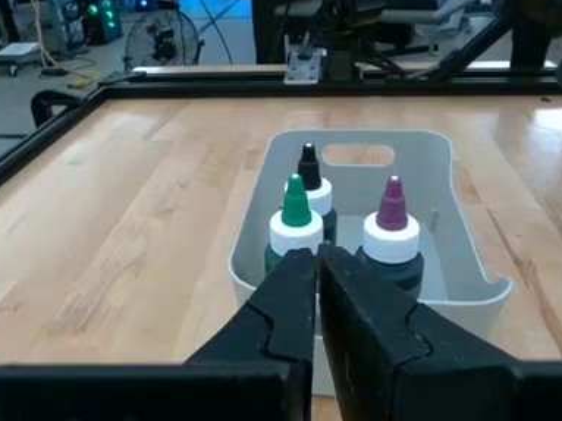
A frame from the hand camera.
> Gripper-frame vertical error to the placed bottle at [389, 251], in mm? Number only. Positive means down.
61
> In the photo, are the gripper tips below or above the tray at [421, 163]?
below
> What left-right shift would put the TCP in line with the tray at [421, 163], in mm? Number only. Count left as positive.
-111
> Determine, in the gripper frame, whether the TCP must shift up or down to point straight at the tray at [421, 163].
down
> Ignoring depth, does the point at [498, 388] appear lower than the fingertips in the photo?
yes
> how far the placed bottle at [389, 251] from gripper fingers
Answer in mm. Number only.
137
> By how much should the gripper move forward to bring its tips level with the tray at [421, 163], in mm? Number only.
260
